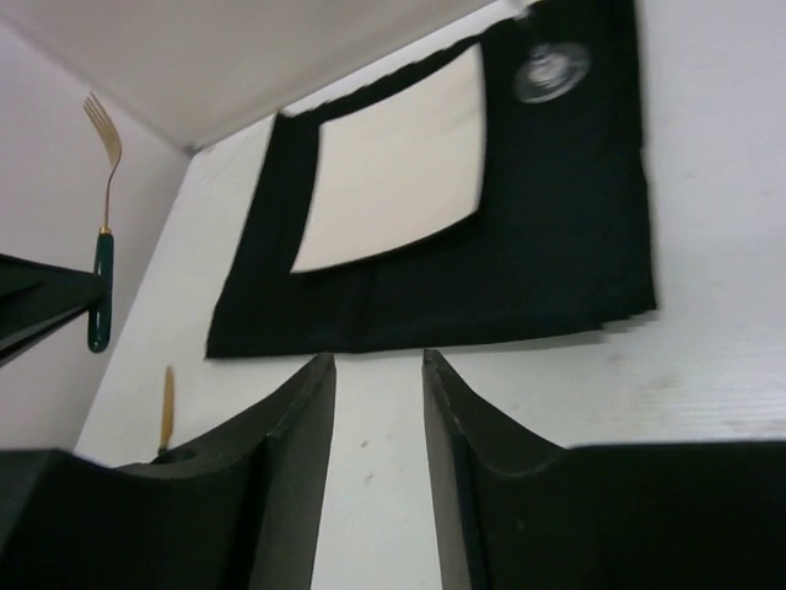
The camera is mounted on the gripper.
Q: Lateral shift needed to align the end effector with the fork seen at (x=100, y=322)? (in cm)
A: left 18.3 cm
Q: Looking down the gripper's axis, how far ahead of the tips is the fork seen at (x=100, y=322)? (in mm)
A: 105 mm
